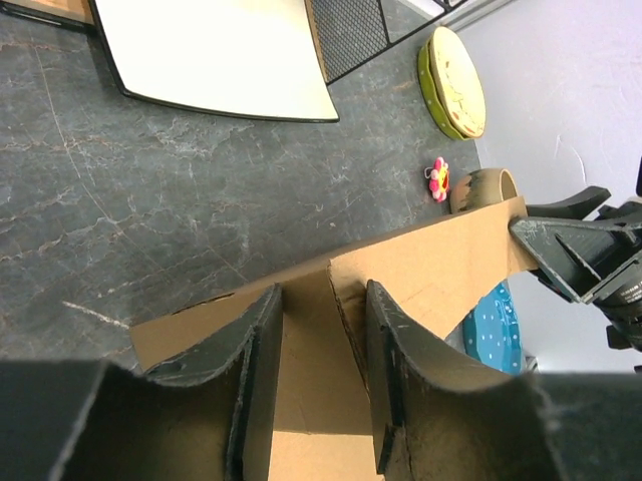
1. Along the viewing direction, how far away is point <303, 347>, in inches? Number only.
5.6
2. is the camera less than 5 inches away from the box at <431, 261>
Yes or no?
no
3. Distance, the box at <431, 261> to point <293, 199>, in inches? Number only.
8.4
